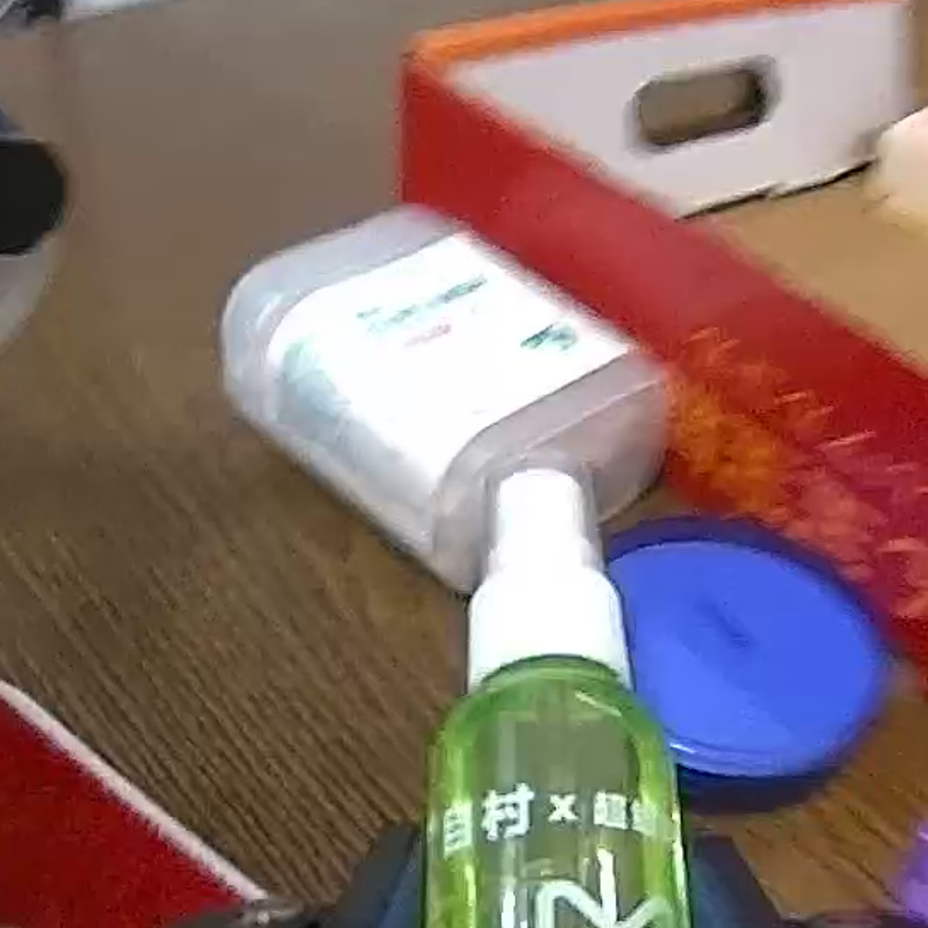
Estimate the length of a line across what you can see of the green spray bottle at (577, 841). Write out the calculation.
Physical size: about 2.9 cm
Endpoints: (420, 841), (688, 841)
Size in the image = 688 - 420 = 268 px
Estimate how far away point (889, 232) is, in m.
0.421
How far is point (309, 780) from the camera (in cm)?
23.4
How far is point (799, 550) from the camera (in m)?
0.272
